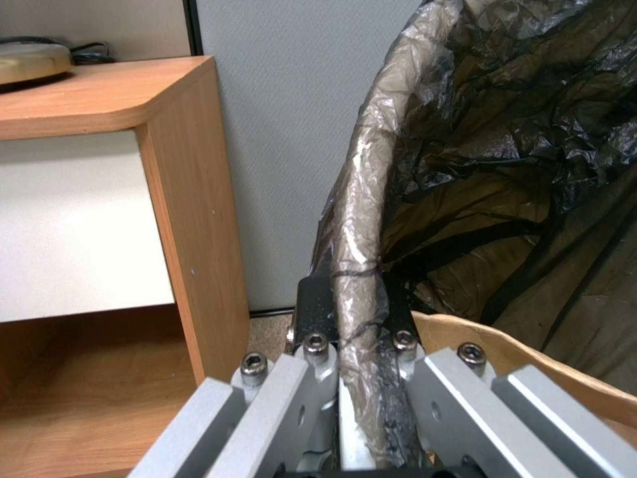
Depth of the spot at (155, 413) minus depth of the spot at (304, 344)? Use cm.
39.6

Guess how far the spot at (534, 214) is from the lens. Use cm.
21.1

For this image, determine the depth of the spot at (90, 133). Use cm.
25.8

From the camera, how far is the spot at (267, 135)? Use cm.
55.6

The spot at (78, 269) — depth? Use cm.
31.7

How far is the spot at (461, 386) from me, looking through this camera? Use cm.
8.4

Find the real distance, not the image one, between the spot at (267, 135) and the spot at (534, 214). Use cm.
43.0

